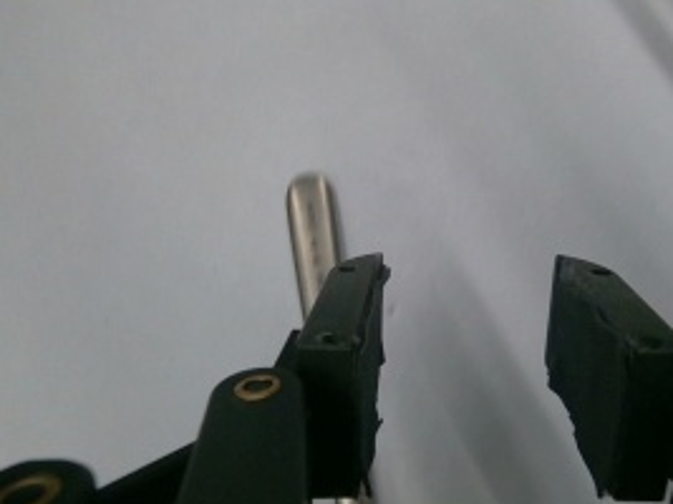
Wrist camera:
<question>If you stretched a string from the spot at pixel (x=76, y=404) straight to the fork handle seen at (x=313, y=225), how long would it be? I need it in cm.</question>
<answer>7.8</answer>
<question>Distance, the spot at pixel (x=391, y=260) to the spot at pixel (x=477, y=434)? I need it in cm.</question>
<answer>5.1</answer>
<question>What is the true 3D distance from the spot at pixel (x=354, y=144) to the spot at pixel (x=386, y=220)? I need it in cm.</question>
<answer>2.5</answer>
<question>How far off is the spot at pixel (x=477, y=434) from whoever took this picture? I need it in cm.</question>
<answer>13.4</answer>
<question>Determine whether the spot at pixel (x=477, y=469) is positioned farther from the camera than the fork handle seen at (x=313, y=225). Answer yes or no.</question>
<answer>No.</answer>
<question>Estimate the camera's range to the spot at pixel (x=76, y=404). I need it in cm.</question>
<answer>15.3</answer>
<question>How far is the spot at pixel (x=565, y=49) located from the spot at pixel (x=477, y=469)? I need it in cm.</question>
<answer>12.3</answer>
